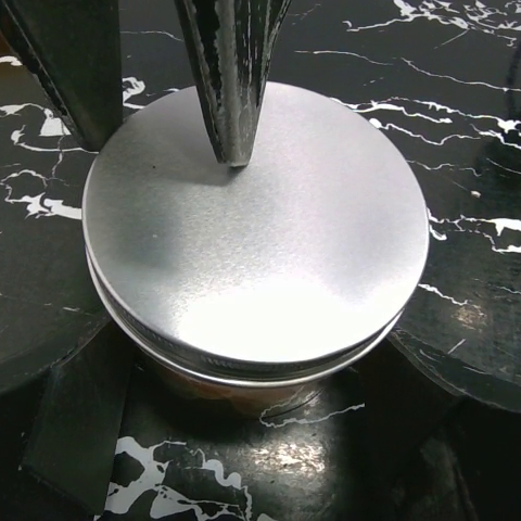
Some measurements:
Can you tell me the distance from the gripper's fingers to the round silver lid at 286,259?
6.1 cm
